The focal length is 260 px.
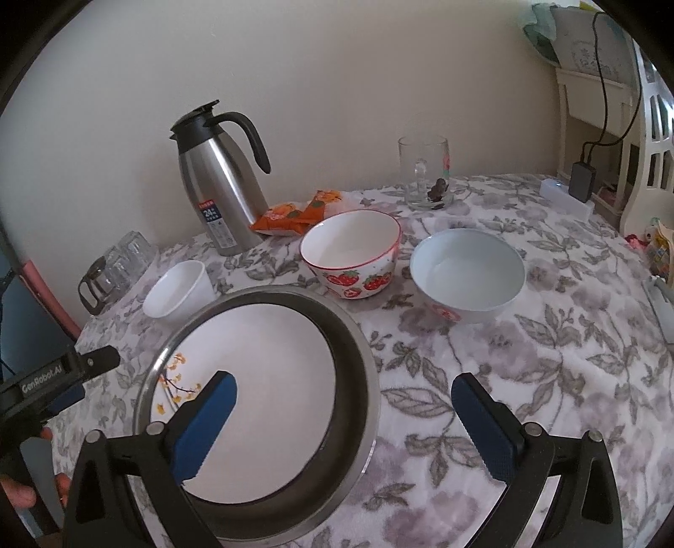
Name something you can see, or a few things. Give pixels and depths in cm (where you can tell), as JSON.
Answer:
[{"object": "strawberry bowl", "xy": [352, 253], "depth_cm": 33.8}, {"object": "desk", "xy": [569, 358]}, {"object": "painted plate", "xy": [257, 380], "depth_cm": 21.3}, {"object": "steel basin", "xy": [358, 380], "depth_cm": 16.5}]

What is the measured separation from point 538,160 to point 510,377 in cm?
57.7

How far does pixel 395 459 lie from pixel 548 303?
0.744 feet

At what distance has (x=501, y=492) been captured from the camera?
0.12 m

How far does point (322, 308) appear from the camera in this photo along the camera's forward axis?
0.22m

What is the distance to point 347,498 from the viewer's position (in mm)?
154

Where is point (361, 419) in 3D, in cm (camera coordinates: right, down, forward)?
(1.2, 7.5, 14.6)

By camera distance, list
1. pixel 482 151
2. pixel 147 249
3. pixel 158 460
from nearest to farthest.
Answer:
1. pixel 158 460
2. pixel 482 151
3. pixel 147 249

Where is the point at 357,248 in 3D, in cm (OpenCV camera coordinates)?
(2.0, -6.4, 33.3)

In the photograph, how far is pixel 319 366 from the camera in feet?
0.59

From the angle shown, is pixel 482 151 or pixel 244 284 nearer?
pixel 244 284

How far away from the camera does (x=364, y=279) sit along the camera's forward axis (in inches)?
10.20

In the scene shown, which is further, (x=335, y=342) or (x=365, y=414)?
(x=335, y=342)

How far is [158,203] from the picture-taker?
1.730 feet

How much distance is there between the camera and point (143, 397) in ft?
0.61

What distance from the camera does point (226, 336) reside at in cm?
23.7

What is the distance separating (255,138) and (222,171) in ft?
0.25

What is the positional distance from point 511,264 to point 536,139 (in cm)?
48.4
